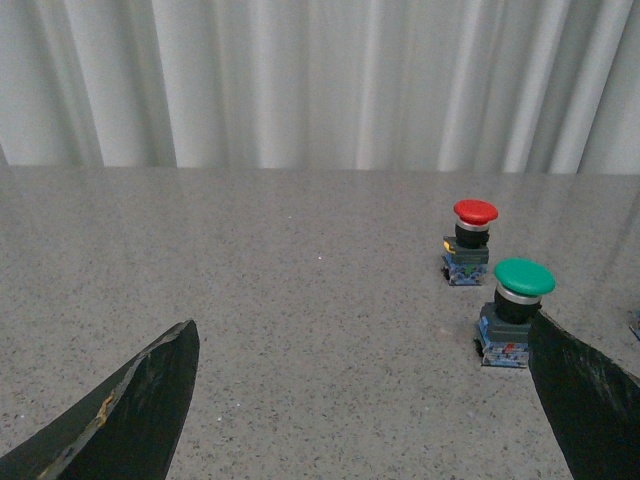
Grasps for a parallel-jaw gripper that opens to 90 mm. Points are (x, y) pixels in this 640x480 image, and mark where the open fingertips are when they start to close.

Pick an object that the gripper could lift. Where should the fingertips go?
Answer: [[471, 294], [561, 322]]

